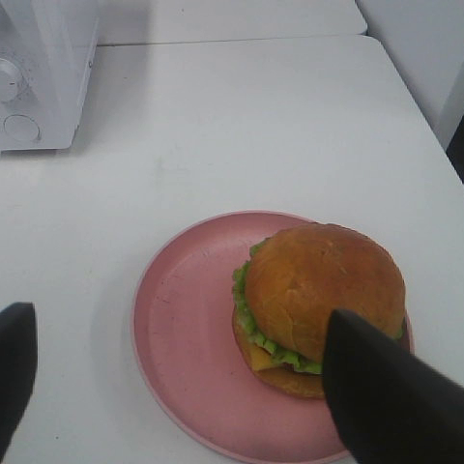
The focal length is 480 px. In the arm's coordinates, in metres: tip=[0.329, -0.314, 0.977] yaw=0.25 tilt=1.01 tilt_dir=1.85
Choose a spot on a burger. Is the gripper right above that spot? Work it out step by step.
Burger: at (315, 284)
Going straight down, the gripper lands: below the picture
Error right in the picture ≈ 0.078 m
Error up in the picture ≈ 0.094 m
Picture right, in the arm's axes = (cos(yaw), sin(yaw)) = (cos(0.25), sin(0.25)) = (0.969, 0.247)
Picture up, in the arm's axes = (-sin(yaw), cos(yaw)) = (-0.247, 0.969)
Move = error right × picture right + error up × picture up = 0.078 × (0.969, 0.247) + 0.094 × (-0.247, 0.969) = (0.052, 0.110) m
Goal = tip + move = (0.329, -0.314) + (0.052, 0.110) = (0.381, -0.204) m
Distance to move = √(0.052² + 0.110²) = 0.122 m
Lined up (within 0.02 m)? 0.122 ≥ 0.02, so no
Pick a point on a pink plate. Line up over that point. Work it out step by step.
Pink plate: at (185, 320)
Going straight down, the gripper lands: below the picture
Error right in the picture ≈ -0.003 m
Error up in the picture ≈ 0.114 m
Picture right, in the arm's axes = (cos(yaw), sin(yaw)) = (cos(0.25), sin(0.25)) = (0.969, 0.247)
Picture up, in the arm's axes = (-sin(yaw), cos(yaw)) = (-0.247, 0.969)
Move = error right × picture right + error up × picture up = -0.003 × (0.969, 0.247) + 0.114 × (-0.247, 0.969) = (-0.031, 0.110) m
Goal = tip + move = (0.329, -0.314) + (-0.031, 0.110) = (0.298, -0.204) m
Distance to move = √((-0.031)² + 0.110²) = 0.114 m
Lined up already (within 0.02 m)? 0.114 ≥ 0.02, so no
